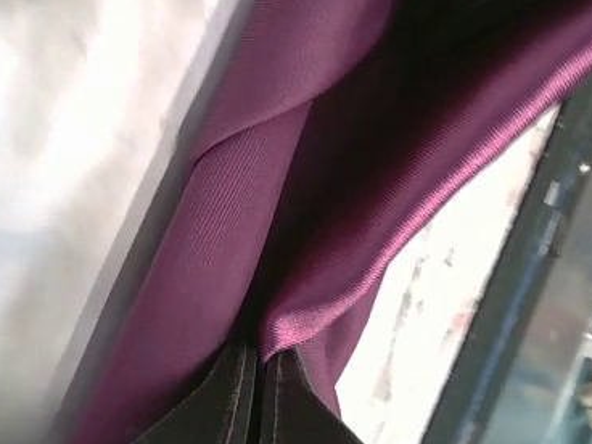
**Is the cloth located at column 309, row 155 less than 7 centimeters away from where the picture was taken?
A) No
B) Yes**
A

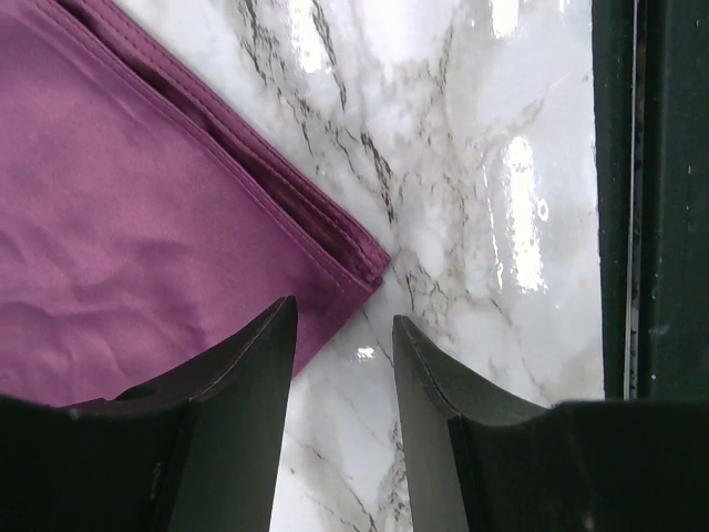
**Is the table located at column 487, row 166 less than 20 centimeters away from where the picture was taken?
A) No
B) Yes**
B

